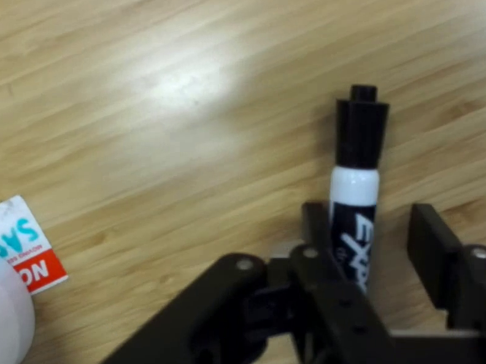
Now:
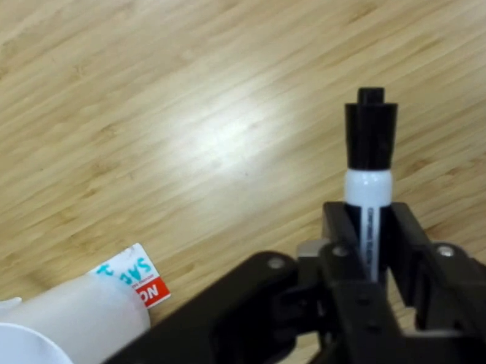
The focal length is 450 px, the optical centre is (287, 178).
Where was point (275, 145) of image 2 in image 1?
[244, 59]
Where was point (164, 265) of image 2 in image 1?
[59, 232]
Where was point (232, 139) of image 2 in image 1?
[176, 43]
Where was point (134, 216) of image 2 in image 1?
[13, 153]
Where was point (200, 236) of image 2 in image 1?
[118, 193]
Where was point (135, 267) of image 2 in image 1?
[14, 232]
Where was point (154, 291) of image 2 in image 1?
[42, 271]
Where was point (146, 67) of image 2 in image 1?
out of view
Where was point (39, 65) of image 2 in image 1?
out of view
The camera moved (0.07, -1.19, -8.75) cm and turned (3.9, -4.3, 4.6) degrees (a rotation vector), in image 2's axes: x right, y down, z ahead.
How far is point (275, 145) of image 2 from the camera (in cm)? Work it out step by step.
Same point in image 1: (244, 59)
Lens distortion: small
Corrected for the turn = (244, 59) rotated by (-3.9, 4.3, -4.6) degrees = (270, 94)
Parallax in y = 94 - 145 = -51 px
Pixels from centre = 94 - 178 = -84 px
Depth = (focal length * move down - pixels from centre * move ahead) / parallax = (450 * (-1.19) - (-84) * (-8.75)) / (-51) = (-535.5 - 735) / (-51) = -1270.5 / (-51) = 24.9 cm
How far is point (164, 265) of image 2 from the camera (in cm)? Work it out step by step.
Same point in image 1: (59, 232)
Lens distortion: small
Corrected for the turn = (59, 232) rotated by (-3.9, 4.3, -4.6) degrees = (104, 277)
Parallax in x = 104 - 164 = -60 px
Pixels from centre = 104 - 287 = -183 px
Depth = (focal length * move right - pixels from centre * move ahead) / parallax = (450 * 0.07 - (-183) * (-8.75)) / (-60) = (31.5 - 1601.25) / (-60) = -1569.75 / (-60) = 26.2 cm
